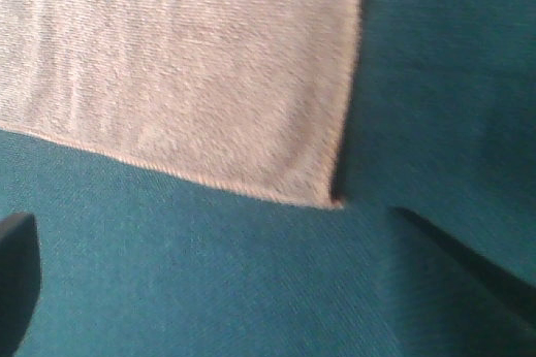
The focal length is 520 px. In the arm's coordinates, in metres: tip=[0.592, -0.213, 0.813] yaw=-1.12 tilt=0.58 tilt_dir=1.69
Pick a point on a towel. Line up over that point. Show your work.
Towel: at (133, 19)
Going straight down, the gripper lands at: (308, 173)
Gap right in the picture ≈ -0.078 m
Gap up in the picture ≈ 0.052 m
Picture right, in the arm's axes = (cos(yaw), sin(yaw)) = (cos(-1.12), sin(-1.12)) = (0.436, -0.900)
Picture up, in the arm's axes = (-sin(yaw), cos(yaw)) = (0.900, 0.436)
Move = gap right × picture right + gap up × picture up = -0.078 × (0.436, -0.900) + 0.052 × (0.900, 0.436) = (0.013, 0.093) m
New position = tip + move = (0.592, -0.213) + (0.013, 0.093) = (0.605, -0.120) m
Distance to move = √(0.013² + 0.093²) = 0.094 m
Already lined up (within 0.02 m)? 0.094 ≥ 0.02, so no
